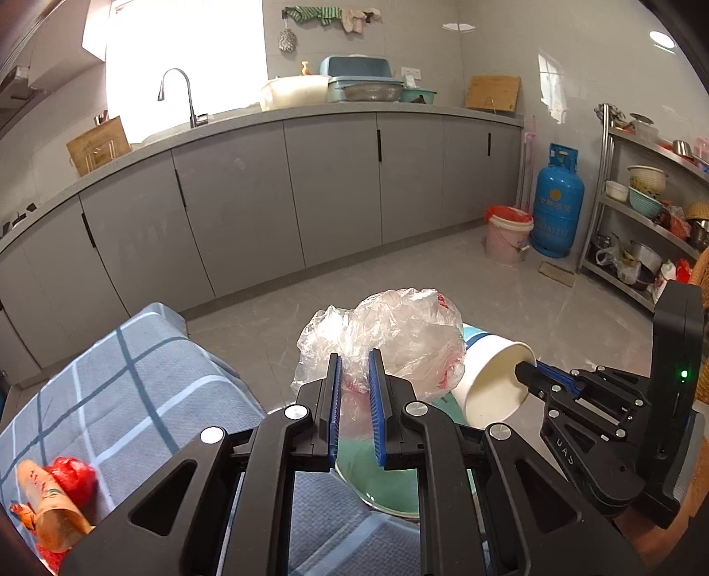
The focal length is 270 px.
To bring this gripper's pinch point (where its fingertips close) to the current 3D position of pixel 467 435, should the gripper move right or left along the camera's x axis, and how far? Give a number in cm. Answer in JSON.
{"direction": "right", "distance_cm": 3.6}

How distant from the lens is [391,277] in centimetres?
126.2

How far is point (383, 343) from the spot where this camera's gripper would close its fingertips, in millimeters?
21

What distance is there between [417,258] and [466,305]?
1.379ft

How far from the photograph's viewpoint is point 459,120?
116.7 centimetres

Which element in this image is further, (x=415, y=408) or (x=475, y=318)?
(x=475, y=318)

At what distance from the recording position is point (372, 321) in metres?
0.15

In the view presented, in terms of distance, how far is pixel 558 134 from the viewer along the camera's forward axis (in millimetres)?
1151

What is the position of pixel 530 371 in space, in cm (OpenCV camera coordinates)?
(13.7, 6.2, 17.0)

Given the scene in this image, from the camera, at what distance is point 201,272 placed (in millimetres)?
1001

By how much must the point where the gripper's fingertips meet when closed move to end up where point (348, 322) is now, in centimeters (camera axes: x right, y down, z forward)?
(-0.1, -1.7, 2.1)

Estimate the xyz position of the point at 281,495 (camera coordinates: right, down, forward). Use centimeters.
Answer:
(-1.5, 4.4, 4.6)

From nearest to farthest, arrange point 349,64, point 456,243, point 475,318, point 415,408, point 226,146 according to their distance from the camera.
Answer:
1. point 415,408
2. point 226,146
3. point 475,318
4. point 349,64
5. point 456,243

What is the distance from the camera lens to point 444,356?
138 mm

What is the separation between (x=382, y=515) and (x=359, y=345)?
137 mm

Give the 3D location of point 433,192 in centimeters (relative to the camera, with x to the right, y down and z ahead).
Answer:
(43.5, -52.1, 133.5)

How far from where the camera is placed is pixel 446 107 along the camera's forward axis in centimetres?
108.5

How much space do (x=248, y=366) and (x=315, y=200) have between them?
69.9cm

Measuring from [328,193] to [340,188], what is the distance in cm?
5.7

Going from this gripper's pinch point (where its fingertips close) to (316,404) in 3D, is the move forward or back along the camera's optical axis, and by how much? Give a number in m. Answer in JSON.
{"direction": "back", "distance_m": 0.047}

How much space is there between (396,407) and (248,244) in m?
1.08

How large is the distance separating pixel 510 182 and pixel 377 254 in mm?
1163

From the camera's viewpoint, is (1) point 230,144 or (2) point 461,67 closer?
(1) point 230,144

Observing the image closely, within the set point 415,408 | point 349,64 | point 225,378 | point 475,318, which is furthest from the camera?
point 349,64

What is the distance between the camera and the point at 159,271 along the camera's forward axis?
903 millimetres

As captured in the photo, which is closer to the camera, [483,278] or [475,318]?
[475,318]

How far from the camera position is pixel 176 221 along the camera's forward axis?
85.0cm
